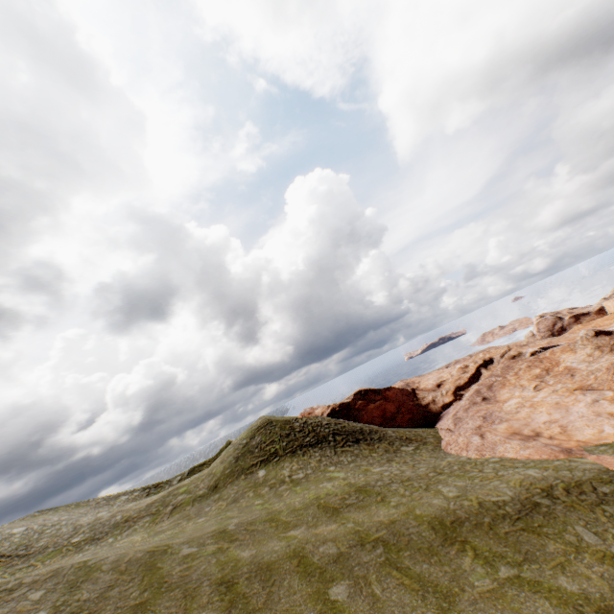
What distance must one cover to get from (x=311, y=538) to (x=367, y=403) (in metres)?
37.5

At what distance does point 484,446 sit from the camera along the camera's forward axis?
25.9 metres

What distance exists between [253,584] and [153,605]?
390 centimetres

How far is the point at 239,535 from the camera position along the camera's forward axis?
674 inches

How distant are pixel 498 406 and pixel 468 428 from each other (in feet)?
21.2

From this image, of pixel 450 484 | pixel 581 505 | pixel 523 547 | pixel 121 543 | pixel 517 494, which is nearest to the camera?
pixel 523 547

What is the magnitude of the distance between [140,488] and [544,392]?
61.1 meters

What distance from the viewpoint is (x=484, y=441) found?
26578mm

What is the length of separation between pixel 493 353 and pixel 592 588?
6491 cm

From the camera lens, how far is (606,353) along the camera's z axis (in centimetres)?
3938

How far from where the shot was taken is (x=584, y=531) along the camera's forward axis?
12.6m

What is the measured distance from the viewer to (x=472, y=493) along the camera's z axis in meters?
17.0

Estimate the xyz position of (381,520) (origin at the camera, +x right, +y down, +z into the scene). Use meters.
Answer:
(3.84, 11.02, 15.85)

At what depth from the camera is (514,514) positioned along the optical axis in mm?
14406

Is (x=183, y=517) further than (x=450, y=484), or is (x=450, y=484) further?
(x=183, y=517)

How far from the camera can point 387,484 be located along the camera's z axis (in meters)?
21.8

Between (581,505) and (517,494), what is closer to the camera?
(581,505)

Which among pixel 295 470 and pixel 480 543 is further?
pixel 295 470

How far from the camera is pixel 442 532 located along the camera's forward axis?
1388 centimetres

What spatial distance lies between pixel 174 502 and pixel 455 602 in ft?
98.0

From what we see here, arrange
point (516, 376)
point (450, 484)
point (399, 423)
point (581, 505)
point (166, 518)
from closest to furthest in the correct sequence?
1. point (581, 505)
2. point (450, 484)
3. point (166, 518)
4. point (516, 376)
5. point (399, 423)

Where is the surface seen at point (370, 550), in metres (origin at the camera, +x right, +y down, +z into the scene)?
(2.80, 10.69, 13.49)

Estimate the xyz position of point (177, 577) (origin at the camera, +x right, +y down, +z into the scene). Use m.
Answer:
(-5.75, 12.03, 13.68)
